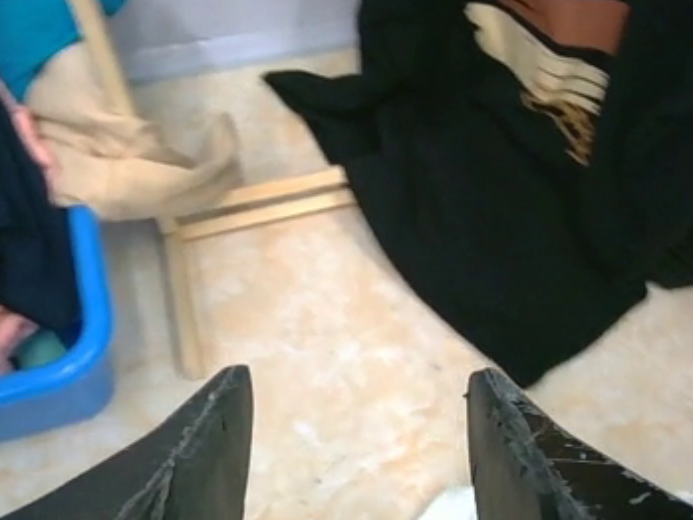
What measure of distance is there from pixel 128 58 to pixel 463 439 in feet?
1.682

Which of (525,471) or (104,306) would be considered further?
(104,306)

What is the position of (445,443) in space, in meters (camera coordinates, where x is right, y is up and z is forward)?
(0.073, -0.135, 0.565)

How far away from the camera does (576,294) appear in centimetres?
60.7

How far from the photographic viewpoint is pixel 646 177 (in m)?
0.500

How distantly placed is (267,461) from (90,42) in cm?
30.9

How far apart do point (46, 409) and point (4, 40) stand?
0.278 meters

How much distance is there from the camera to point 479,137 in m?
0.644

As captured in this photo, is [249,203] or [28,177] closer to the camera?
[28,177]

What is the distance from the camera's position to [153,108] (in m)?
0.766

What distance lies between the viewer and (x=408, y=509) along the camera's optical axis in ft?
1.773

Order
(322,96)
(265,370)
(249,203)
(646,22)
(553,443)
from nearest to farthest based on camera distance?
(553,443) → (646,22) → (265,370) → (249,203) → (322,96)

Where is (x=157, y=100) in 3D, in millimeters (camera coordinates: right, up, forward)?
(-186, 157, 773)

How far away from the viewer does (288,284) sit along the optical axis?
0.647 metres

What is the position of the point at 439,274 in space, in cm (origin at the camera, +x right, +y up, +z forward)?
(7.5, -1.2, 62.7)

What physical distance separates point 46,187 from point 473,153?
0.332 metres

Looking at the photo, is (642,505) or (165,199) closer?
(642,505)

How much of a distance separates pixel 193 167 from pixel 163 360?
0.154 m

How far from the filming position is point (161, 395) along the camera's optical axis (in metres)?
0.597

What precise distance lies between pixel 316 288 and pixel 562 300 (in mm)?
199

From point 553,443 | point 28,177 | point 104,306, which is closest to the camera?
point 553,443

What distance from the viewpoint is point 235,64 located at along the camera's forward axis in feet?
2.617

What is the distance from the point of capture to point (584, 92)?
55.2 cm
